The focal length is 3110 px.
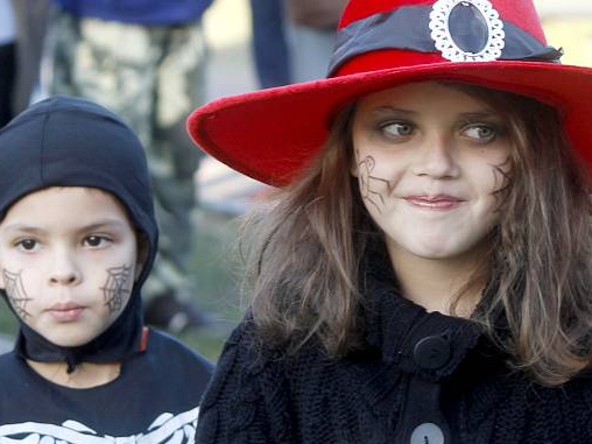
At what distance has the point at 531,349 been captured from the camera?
4.31 metres

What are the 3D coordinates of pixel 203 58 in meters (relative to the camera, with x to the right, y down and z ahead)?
(-0.40, -0.70, 13.30)

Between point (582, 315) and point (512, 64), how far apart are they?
0.48 metres

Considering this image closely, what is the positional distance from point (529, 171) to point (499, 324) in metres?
0.22

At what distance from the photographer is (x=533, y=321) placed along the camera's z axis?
435 centimetres

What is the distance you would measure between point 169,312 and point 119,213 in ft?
25.5

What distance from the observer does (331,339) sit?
4.44 m

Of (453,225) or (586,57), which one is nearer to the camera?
(453,225)

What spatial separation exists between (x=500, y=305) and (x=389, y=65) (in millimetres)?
383

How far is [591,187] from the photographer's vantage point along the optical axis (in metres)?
4.68

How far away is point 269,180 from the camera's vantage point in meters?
4.95

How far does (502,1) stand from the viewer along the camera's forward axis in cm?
441

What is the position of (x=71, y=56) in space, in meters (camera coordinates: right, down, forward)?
(-0.91, -0.67, 12.67)

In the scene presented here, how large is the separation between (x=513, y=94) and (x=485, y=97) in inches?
3.0

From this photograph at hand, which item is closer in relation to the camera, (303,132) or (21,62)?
(303,132)

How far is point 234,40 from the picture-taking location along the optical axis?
35.3 metres

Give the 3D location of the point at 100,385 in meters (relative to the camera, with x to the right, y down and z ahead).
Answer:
(-0.35, 0.30, 5.65)

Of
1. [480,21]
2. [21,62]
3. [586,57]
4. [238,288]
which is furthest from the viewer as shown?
[586,57]

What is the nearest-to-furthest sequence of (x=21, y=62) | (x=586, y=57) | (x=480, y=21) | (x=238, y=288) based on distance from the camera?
(x=480, y=21) < (x=238, y=288) < (x=21, y=62) < (x=586, y=57)

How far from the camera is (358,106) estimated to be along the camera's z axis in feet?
14.9

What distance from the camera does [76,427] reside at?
18.1 ft

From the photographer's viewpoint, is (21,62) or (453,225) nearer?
(453,225)

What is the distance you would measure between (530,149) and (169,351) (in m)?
1.54
